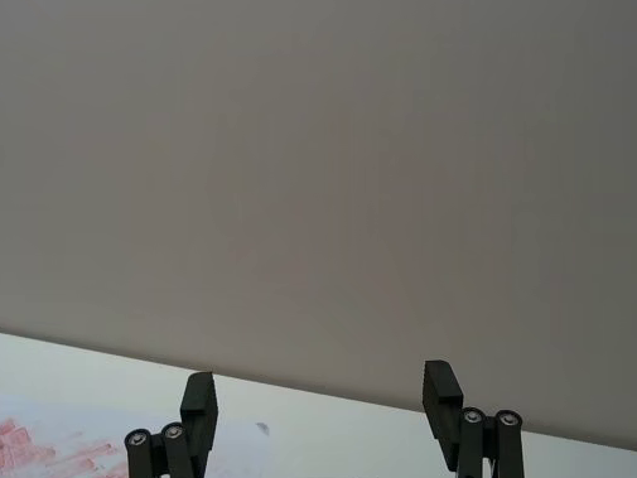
Between the surface at (485, 437) and the surface at (535, 29), the nearer to the camera turns out to be the surface at (485, 437).
The surface at (140, 102) appears at a camera distance of 15.4 inches.
The estimated depth of the surface at (81, 140) from the camera is 16.4 inches.
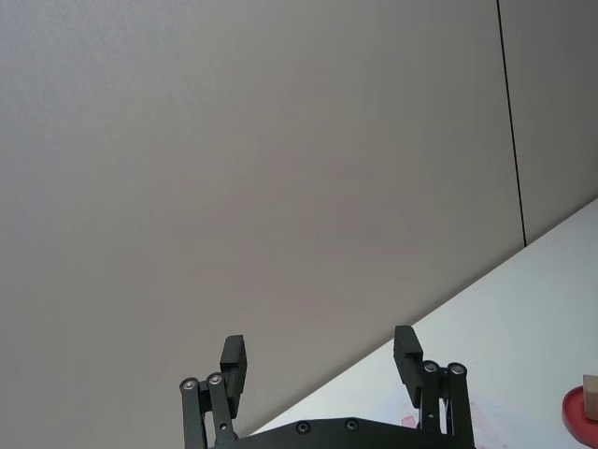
Between the surface at (152, 359) and the surface at (354, 101), the nearer to the camera turns out to be the surface at (152, 359).
The surface at (488, 346) appears at a camera distance of 15.2 inches.
The estimated depth of the surface at (561, 298) from the camera is 16.9 inches.
